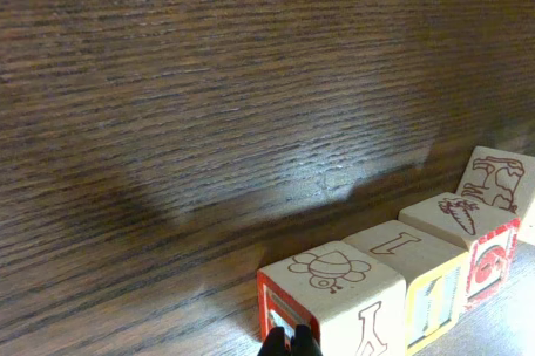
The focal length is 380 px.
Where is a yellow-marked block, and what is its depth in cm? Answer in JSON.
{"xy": [431, 262], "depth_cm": 11.3}
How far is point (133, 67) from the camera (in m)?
0.08
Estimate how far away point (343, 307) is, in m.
0.09
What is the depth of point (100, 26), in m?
0.07
